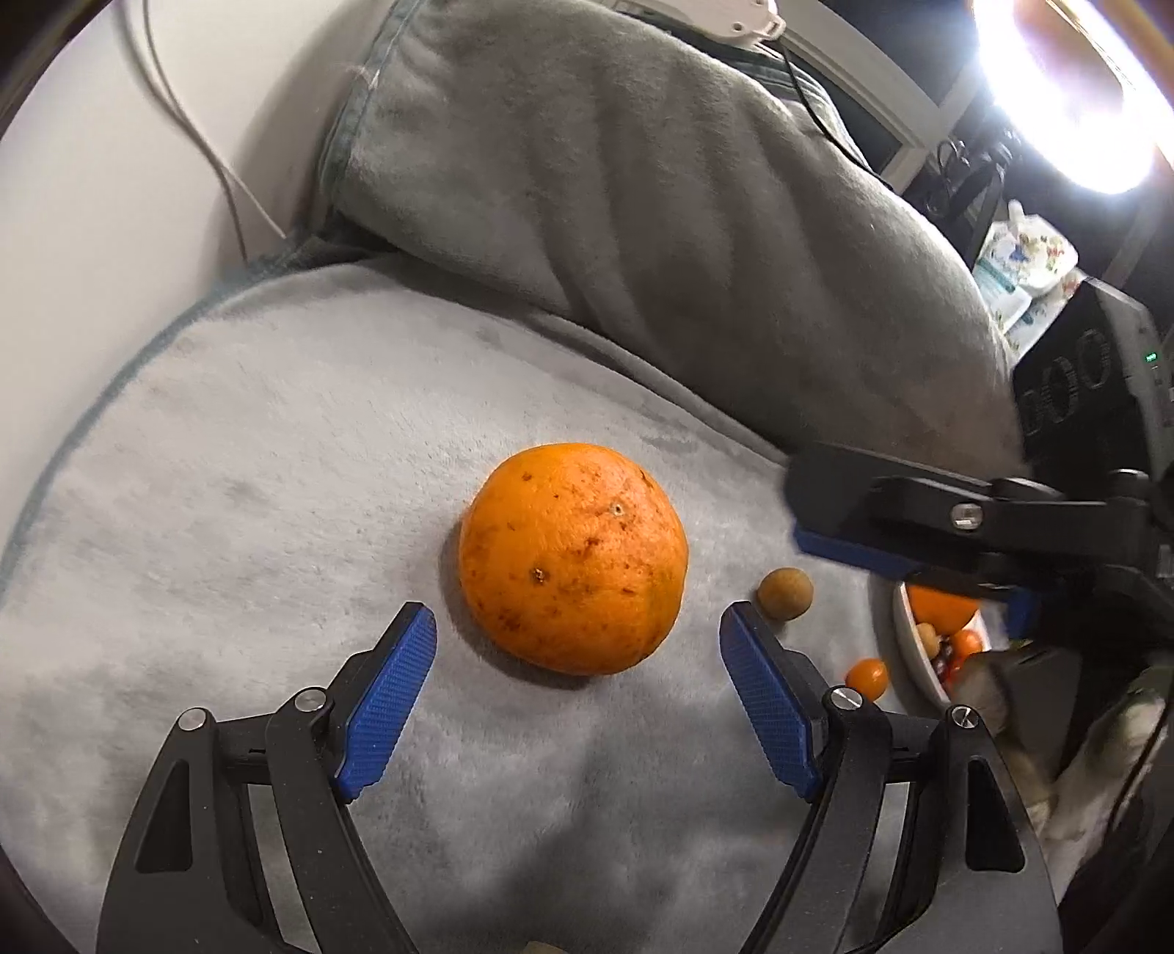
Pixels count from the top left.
[request] Quick one: tapping the large speckled orange seen at (572, 561) to move it nearer the small brown round fruit seen at (784, 591). right or left side, as seen in the image?
[reply] Left
[request] Which side edge, right or left, could the small brown round fruit seen at (784, 591) reach only after the longer sideways trip?
[reply] Left
[request] Suppose you skip the large speckled orange seen at (572, 561) except when it is farther from the camera than the small brown round fruit seen at (784, 591). Do you skip the large speckled orange seen at (572, 561)?
[reply] Yes
